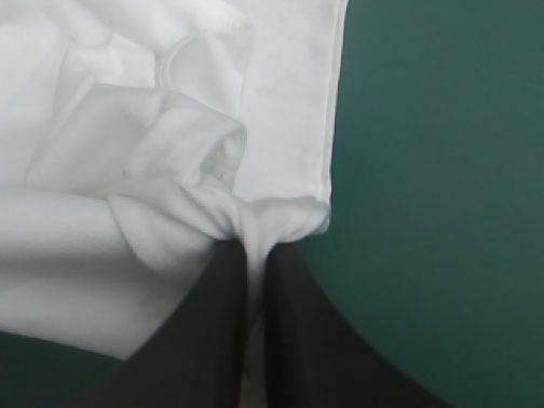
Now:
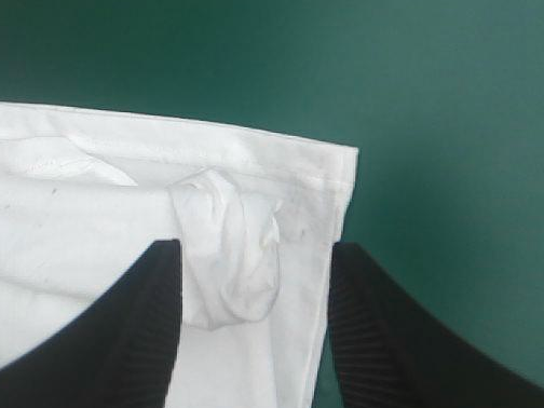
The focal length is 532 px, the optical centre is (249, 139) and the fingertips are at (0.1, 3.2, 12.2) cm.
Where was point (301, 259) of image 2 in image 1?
[308, 10]
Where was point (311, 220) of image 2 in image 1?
out of view
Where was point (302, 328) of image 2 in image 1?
[314, 78]
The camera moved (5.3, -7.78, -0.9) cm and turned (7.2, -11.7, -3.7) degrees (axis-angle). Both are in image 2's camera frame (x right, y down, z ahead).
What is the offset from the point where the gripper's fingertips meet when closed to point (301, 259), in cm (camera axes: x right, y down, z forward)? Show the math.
Match in image 1: (308, 10)
Lens distortion: small
With the camera's turn undone = (308, 10) rotated by (-7.2, 11.7, 3.7) degrees = (426, 83)
Parallax in y = 83 - 259 = -176 px
Pixels from centre = 83 - 139 = -56 px
Depth = (focal length * move down - pixels from centre * move ahead) / parallax = (532 * (-7.78) - (-56) * (-0.9)) / (-176) = (-4138.96 - 50.4) / (-176) = -4189.36 / (-176) = 23.8 cm
Right of the camera = (x - centre x) * depth / focal length = (301 - 249) * 23.8 / 532 = 2.3 cm
Down from the camera = (y - centre y) * depth / focal length = (259 - 139) * 23.8 / 532 = 5.4 cm
Offset = (right, down, depth) - fingertips = (2.3, 5.4, 23.8) - (0.1, 3.2, 12.2) = (2.2, 2.2, 11.6) cm
Would closing now pinch that exact spot? no
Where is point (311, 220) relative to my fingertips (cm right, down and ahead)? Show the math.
Match in image 1: out of view, so can't triangulate
Depth by eye: about 23.8 cm
Right of the camera = (x - centre x) * depth / focal length = (311 - 249) * 23.8 / 532 = 2.8 cm
Down from the camera = (y - centre y) * depth / focal length = (220 - 139) * 23.8 / 532 = 3.6 cm
Offset = (right, down, depth) - fingertips = (2.8, 3.6, 23.8) - (0.1, 3.2, 12.2) = (2.7, 0.4, 11.6) cm
Would closing now pinch that exact spot? no
